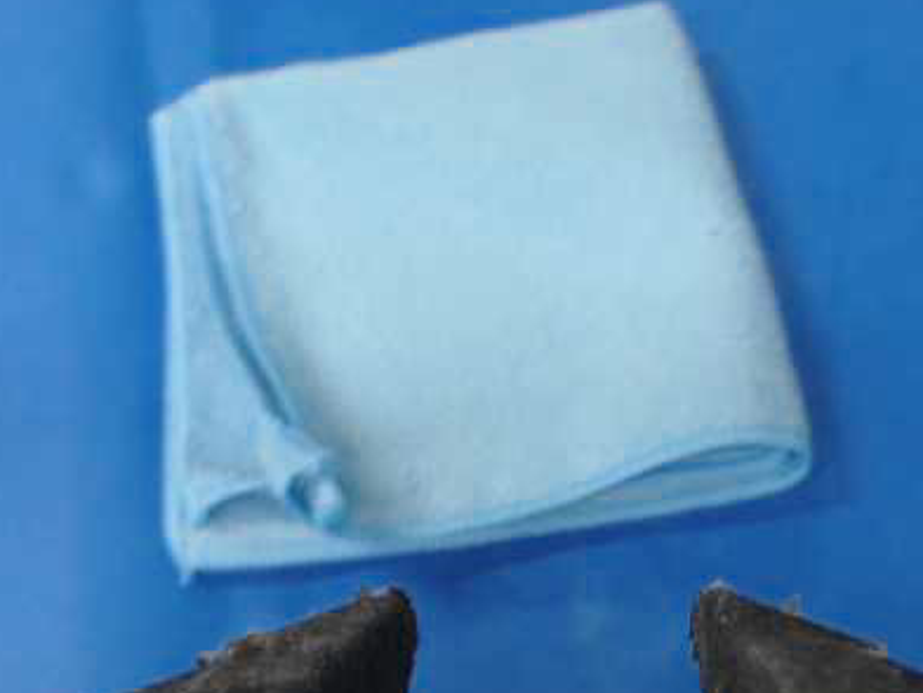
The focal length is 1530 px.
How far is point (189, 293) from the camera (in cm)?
38.3
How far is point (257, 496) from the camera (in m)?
0.356
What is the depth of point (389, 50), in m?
0.435
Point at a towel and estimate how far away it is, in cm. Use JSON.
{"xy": [474, 312], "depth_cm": 37.5}
